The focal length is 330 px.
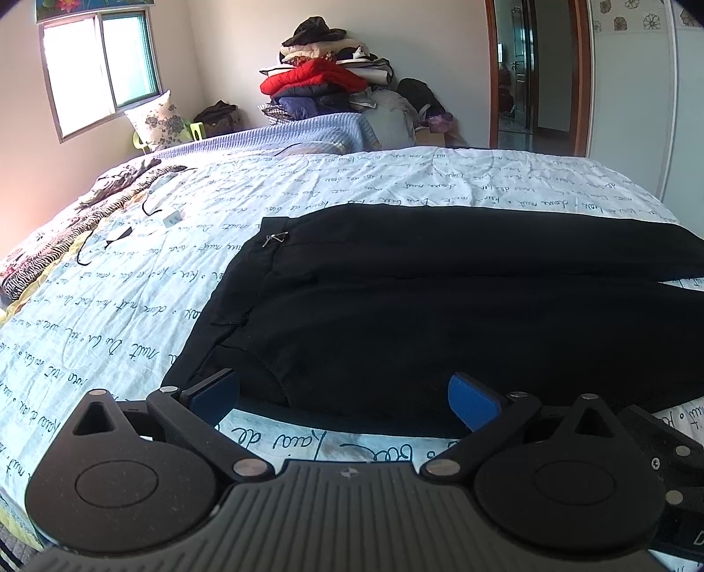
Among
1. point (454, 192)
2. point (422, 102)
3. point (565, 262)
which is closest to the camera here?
point (565, 262)

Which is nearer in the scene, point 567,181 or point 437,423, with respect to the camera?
point 437,423

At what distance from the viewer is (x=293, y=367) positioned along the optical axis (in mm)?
255

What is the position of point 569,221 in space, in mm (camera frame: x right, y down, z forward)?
(315, -105, 383)

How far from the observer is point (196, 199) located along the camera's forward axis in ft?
2.143

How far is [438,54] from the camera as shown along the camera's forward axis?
1987 mm

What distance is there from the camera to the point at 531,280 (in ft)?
0.999

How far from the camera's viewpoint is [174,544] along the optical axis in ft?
0.112

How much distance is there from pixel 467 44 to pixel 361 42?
833 millimetres

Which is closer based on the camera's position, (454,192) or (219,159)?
(454,192)

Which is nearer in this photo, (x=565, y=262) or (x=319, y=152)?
(x=565, y=262)

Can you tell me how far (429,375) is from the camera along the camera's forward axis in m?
0.237

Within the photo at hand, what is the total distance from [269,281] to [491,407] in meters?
0.290

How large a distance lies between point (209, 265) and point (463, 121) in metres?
2.596

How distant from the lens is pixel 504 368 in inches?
9.05

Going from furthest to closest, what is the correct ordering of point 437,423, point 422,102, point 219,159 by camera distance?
point 422,102
point 219,159
point 437,423

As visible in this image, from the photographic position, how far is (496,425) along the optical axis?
0.078 meters

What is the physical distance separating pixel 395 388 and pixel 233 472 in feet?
0.619

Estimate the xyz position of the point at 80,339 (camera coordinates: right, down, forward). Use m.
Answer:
(-0.355, 0.059, 0.323)

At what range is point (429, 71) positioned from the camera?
2098mm

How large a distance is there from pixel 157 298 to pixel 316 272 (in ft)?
0.709

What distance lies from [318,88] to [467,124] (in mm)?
1287

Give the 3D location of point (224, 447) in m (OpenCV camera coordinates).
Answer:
(-0.029, 0.035, 0.066)
